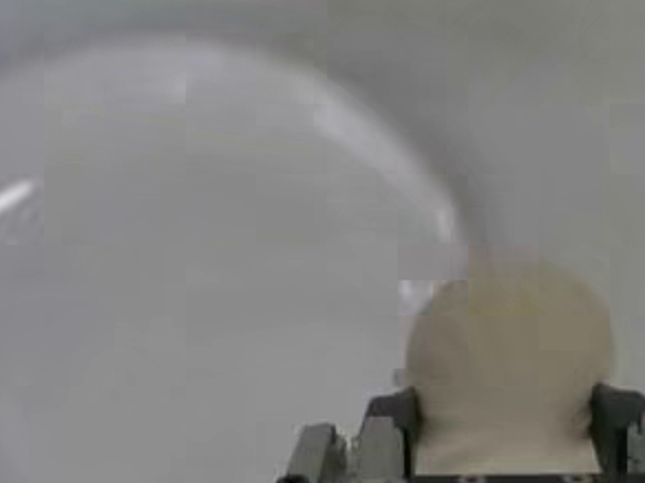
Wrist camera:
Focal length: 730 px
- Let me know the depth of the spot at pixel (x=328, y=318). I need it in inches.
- Close to 16.2 in.
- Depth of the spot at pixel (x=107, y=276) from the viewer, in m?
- Estimated at 0.388 m.
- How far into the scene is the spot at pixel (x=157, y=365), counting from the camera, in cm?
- 39.4 cm, roughly.
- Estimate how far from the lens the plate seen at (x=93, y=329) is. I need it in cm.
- Maybe 38.6 cm.
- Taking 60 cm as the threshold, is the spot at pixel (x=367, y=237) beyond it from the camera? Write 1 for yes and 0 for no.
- 0
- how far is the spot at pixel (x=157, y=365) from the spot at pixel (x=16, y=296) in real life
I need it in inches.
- Best guess: 2.8 in.
